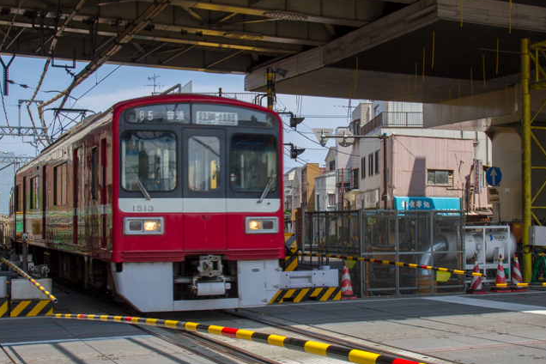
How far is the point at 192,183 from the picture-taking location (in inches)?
453

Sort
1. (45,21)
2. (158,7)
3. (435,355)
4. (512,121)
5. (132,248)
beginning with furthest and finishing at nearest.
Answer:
1. (512,121)
2. (45,21)
3. (158,7)
4. (132,248)
5. (435,355)

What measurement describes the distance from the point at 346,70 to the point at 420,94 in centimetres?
617

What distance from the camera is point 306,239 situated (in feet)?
60.8

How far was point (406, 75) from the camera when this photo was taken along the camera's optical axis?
26.4m

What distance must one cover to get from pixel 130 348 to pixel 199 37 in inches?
603

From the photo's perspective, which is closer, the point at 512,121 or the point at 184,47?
the point at 184,47

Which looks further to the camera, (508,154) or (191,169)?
(508,154)

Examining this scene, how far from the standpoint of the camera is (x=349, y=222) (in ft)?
54.1

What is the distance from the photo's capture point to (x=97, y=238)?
39.5 ft

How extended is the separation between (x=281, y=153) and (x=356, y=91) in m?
17.5

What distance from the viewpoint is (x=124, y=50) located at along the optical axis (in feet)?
81.5

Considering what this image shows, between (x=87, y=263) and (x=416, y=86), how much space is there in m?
18.0

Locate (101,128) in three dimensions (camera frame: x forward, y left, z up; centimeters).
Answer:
(1202, 275, 86)

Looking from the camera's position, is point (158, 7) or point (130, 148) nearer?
point (130, 148)

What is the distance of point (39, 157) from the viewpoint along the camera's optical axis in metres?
20.0

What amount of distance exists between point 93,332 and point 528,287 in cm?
1110

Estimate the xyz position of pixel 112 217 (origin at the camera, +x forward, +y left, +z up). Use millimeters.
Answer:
(11169, 2408, -537)

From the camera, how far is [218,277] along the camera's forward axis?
1144cm

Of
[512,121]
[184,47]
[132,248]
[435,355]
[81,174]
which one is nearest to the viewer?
[435,355]

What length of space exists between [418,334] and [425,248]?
20.5 feet

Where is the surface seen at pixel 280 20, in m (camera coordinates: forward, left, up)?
(21.87, -0.22, 4.75)

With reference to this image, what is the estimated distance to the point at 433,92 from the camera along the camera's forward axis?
30043 mm
